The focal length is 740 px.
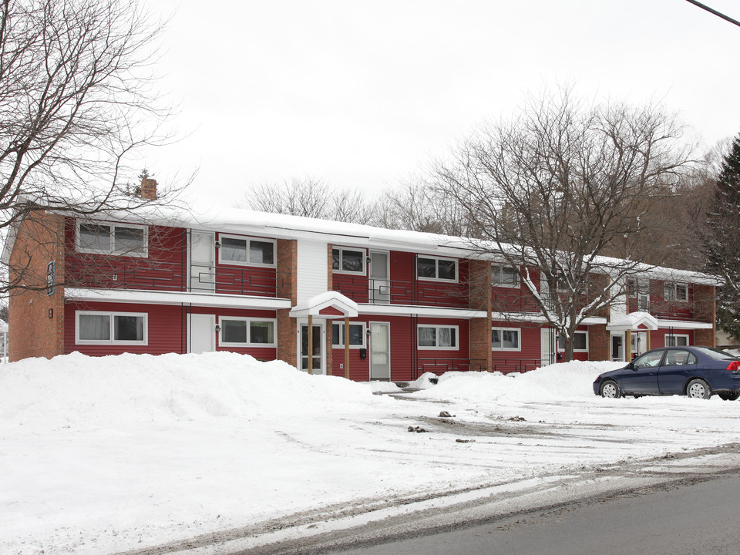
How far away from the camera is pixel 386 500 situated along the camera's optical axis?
7.65 m

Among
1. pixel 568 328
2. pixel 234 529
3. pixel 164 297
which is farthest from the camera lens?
pixel 568 328

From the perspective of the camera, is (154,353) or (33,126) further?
(154,353)

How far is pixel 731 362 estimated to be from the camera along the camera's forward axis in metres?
18.1

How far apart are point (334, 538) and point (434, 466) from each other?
3.34 metres

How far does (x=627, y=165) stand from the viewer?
26958 millimetres

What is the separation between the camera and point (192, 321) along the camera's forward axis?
2488cm

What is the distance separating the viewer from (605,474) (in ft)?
29.5

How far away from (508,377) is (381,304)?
6559 millimetres

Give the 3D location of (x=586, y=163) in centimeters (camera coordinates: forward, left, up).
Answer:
(2702, -785, 416)

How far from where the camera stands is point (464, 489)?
8175 millimetres

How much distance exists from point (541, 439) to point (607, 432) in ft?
4.90

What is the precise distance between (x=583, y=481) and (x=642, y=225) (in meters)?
22.5

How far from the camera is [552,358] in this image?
34873mm

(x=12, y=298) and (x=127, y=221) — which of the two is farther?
(x=12, y=298)

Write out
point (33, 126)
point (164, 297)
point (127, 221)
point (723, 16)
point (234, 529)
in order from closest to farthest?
point (234, 529)
point (723, 16)
point (33, 126)
point (127, 221)
point (164, 297)

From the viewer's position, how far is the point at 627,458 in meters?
10.1

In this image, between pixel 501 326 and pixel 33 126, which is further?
pixel 501 326

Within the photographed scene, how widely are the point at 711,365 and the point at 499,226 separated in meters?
10.7

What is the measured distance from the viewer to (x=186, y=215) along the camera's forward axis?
2318 centimetres

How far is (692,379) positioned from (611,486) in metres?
11.5

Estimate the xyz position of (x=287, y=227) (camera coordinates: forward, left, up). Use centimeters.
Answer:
(2572, 285, 175)

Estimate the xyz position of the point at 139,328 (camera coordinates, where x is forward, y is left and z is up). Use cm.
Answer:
(2392, 748, -166)
